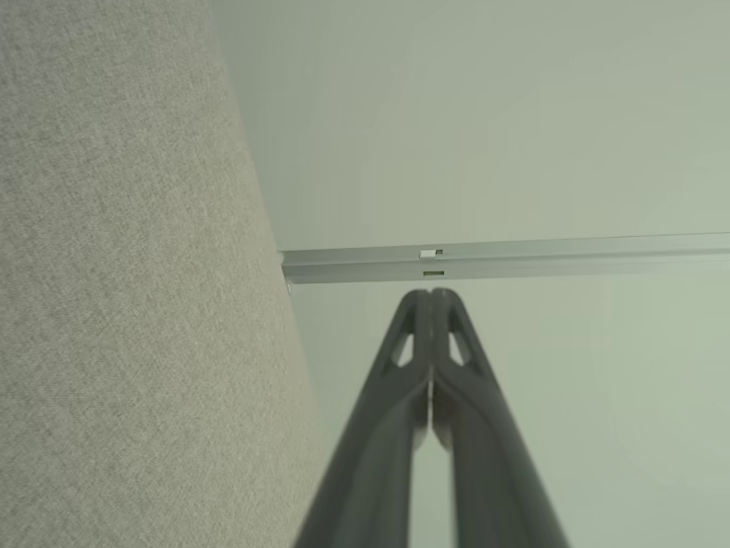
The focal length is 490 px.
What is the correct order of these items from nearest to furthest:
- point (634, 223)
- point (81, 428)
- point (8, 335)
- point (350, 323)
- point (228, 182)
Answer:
point (8, 335) → point (81, 428) → point (228, 182) → point (634, 223) → point (350, 323)

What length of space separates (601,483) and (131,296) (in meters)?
0.903

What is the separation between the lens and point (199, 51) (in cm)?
30.0

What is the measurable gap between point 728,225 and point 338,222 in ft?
1.794

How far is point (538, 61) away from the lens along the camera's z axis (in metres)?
0.561

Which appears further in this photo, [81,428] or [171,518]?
[171,518]

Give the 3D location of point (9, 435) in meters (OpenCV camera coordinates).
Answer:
(-0.117, 0.053, 0.165)

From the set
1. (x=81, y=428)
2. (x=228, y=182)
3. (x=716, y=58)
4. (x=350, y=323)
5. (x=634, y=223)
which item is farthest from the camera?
(x=350, y=323)

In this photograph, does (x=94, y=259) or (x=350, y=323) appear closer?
(x=94, y=259)

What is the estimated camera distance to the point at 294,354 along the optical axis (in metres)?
0.450

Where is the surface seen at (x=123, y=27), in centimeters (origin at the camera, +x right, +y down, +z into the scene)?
(-10.9, -11.2, 22.6)

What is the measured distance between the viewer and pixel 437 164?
64.5 cm

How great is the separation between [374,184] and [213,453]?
1.520 ft

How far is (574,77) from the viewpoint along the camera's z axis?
55.8 centimetres

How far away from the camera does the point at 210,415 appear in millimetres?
284

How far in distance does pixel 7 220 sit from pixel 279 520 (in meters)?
0.306

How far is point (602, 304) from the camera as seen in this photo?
0.692 meters

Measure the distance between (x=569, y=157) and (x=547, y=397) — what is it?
0.409 m

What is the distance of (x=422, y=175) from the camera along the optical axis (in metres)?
0.656

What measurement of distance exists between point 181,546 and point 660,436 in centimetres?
81.0

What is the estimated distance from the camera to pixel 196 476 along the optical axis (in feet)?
0.875

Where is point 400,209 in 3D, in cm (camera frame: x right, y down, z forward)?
(5.1, -9.3, 68.8)
